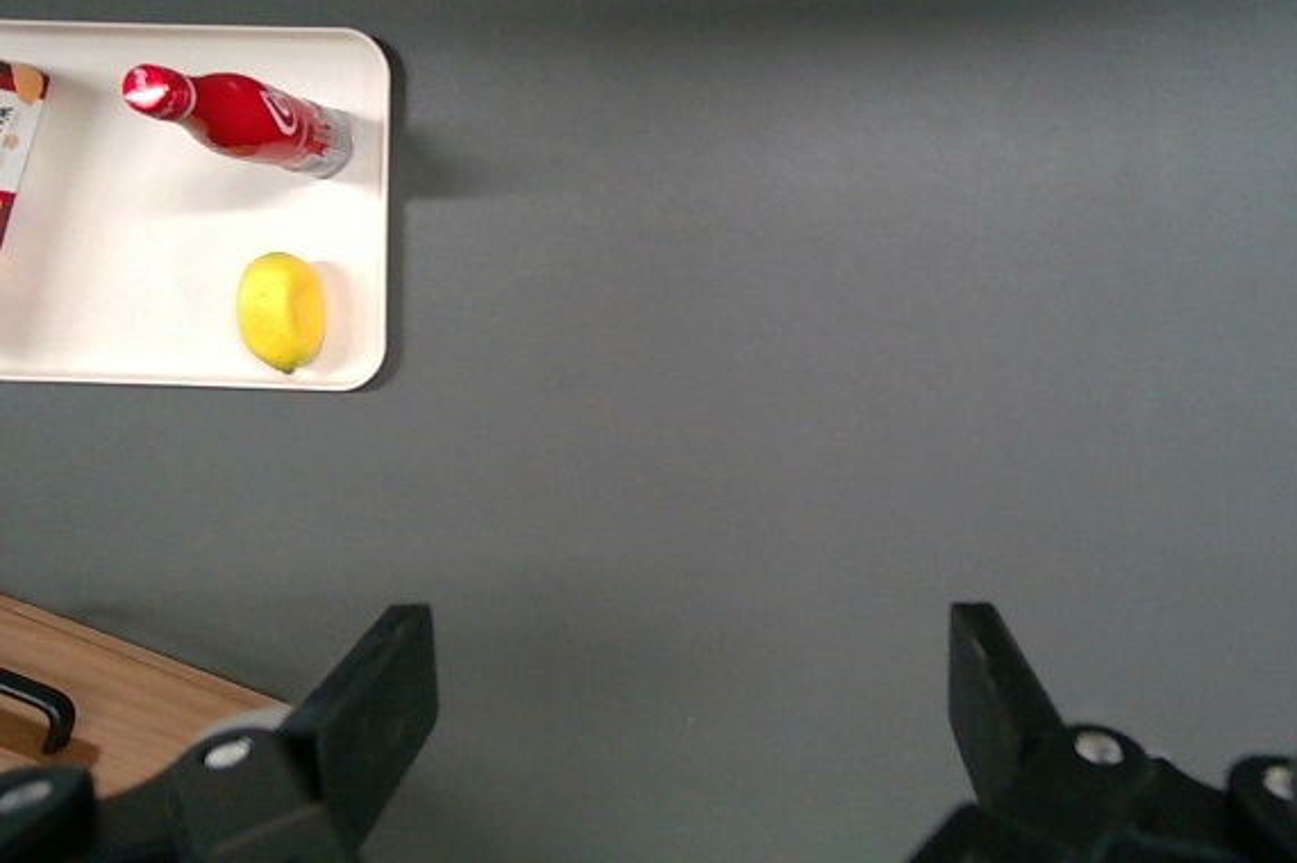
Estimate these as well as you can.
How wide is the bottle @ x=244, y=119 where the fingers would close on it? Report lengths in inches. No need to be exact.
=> Probably around 2 inches.
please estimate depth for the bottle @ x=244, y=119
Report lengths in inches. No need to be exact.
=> About 20 inches.
